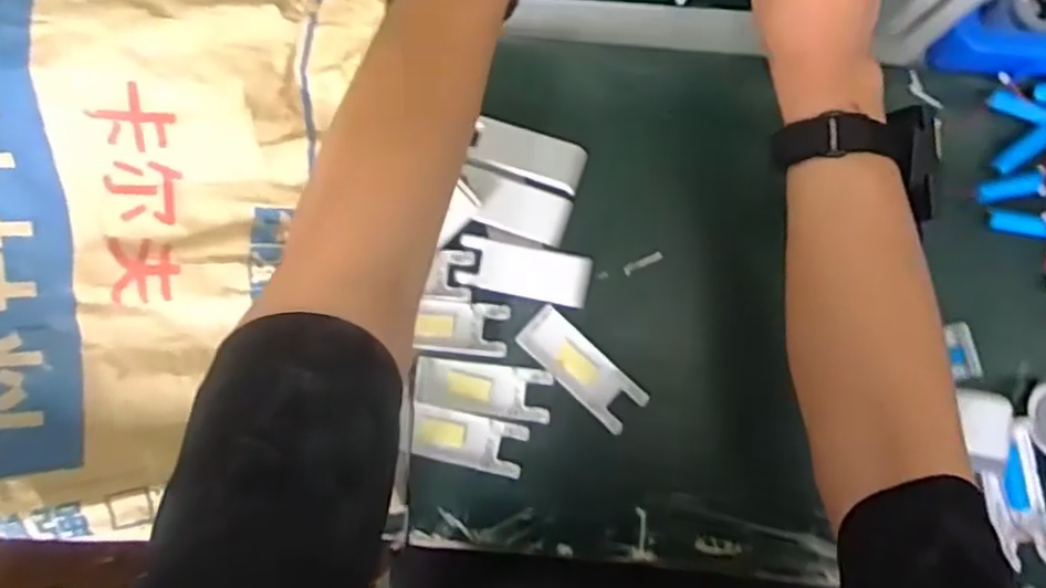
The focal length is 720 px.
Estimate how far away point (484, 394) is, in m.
0.547
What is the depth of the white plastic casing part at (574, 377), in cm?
54.9
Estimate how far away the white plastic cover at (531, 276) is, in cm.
55.5
